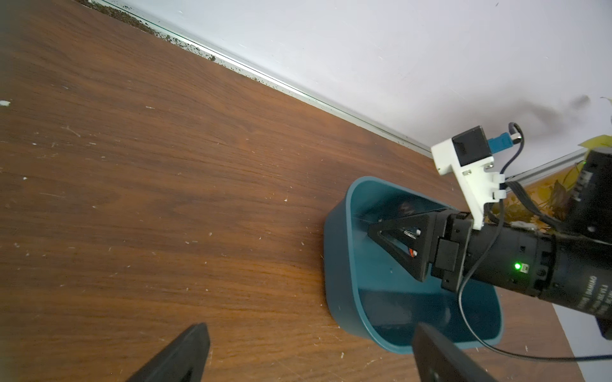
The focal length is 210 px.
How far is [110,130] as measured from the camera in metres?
0.201

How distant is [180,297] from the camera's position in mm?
179

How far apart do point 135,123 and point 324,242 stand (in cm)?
22.6

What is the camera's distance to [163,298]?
0.568 ft

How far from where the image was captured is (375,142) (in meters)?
0.408

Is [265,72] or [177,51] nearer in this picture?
[177,51]

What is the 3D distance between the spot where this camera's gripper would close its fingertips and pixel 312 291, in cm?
14.6

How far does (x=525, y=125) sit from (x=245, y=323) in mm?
622

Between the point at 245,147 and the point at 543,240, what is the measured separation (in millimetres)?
303

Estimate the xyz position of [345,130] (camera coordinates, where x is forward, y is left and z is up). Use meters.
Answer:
(0.375, -0.068, 0.124)

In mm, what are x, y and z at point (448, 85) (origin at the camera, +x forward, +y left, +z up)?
(368, -245, 194)

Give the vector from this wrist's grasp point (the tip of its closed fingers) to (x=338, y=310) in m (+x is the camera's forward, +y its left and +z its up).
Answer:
(0.115, -0.031, -0.045)

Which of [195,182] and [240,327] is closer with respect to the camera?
[240,327]

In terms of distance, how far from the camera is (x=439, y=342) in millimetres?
79

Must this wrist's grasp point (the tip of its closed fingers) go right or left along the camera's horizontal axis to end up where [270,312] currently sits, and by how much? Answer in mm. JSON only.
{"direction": "left", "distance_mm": 35}

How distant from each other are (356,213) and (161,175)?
229mm

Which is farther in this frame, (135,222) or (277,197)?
(277,197)

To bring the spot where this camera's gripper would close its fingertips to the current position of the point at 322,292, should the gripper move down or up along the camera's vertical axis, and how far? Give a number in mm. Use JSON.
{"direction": "down", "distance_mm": 40}

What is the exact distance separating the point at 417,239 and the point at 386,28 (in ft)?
0.882

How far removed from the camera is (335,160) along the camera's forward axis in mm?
337

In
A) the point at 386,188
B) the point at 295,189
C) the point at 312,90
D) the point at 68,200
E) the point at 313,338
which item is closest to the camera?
the point at 68,200

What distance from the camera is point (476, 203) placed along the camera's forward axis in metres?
0.206

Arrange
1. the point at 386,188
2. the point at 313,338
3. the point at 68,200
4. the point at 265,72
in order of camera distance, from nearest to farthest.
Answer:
1. the point at 68,200
2. the point at 313,338
3. the point at 386,188
4. the point at 265,72

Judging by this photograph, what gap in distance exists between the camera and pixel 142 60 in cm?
24.3

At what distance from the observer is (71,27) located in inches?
8.64

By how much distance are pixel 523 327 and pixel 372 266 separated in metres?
0.411

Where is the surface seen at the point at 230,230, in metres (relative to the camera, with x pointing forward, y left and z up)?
(0.219, 0.077, -0.024)
